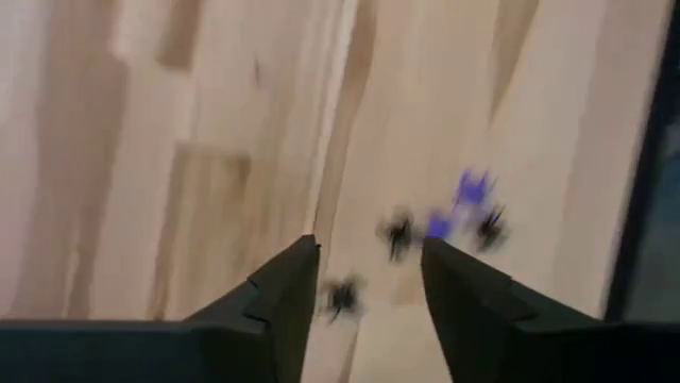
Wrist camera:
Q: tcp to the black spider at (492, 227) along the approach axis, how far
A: 11.9cm.
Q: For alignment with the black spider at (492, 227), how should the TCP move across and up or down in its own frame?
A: Right 9.3cm; down 4.7cm.
